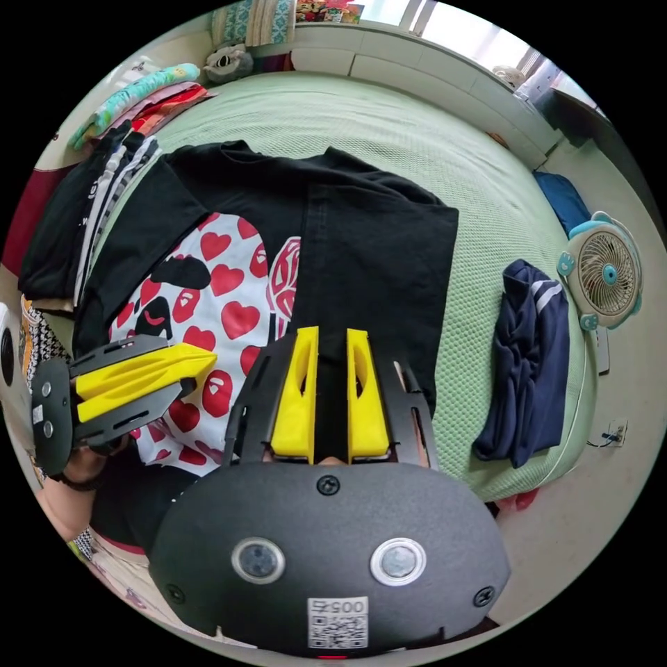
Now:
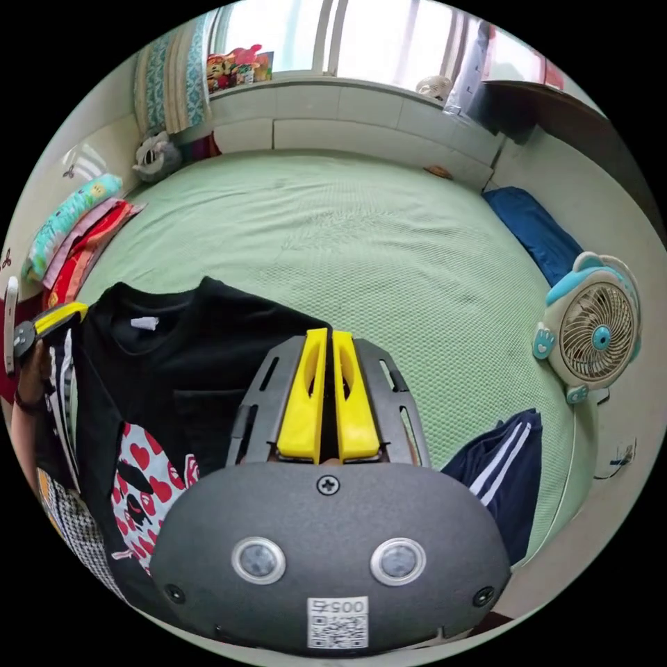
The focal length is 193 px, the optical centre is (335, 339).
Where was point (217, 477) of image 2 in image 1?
on the gripper
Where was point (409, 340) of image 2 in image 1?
[480, 198]
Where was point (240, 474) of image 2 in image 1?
on the gripper
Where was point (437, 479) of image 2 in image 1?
on the gripper
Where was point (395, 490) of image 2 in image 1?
on the gripper
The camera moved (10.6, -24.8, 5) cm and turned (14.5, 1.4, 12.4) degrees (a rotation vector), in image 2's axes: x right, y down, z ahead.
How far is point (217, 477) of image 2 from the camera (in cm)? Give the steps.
In image 1: it moves with the camera, so can't triangulate
Depth ≈ 4.4 cm
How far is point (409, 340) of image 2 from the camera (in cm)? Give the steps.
In image 1: (480, 198)
Lens distortion: too large to triangulate
Depth ≈ 26.7 cm
